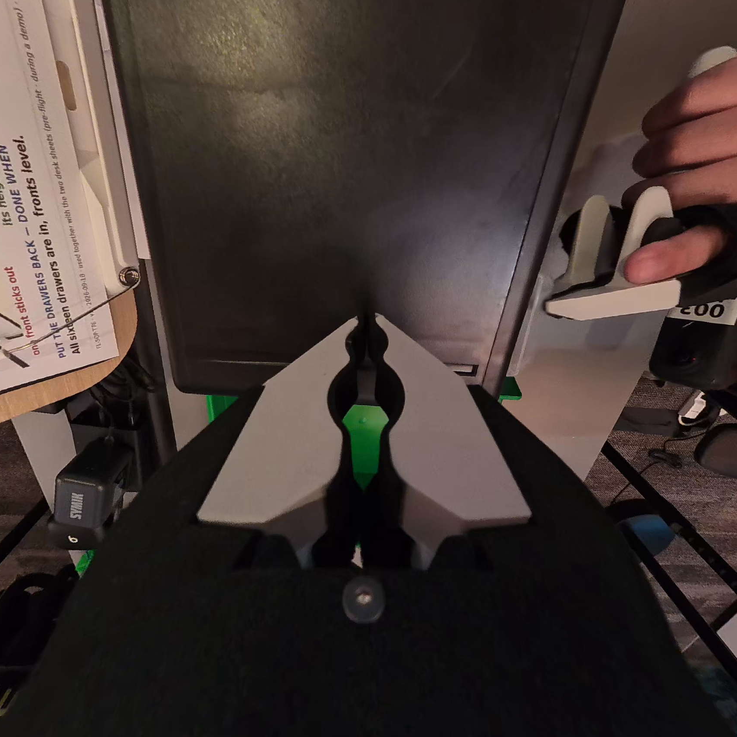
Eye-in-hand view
The surface at <114, 290> vs the surface at <325, 546>: is the first one nearer the camera?
=> Yes.
farther from camera: the surface at <700, 571> or the surface at <216, 519>?
=> The surface at <700, 571>.
Where along the depth axis is the surface at <55, 293>, counting from the camera? Use millimetres.
=> Approximately 198mm.
How long would a straight line from the surface at <700, 571> to the surface at <49, 0> be? Use millimetres.
=> Approximately 2872mm.
distance from camera to the surface at <49, 0>? Use millimetres.
=> Approximately 155mm.
So how far away from us is the surface at <327, 314> in this picture? Use millimetres.
=> Approximately 150mm.
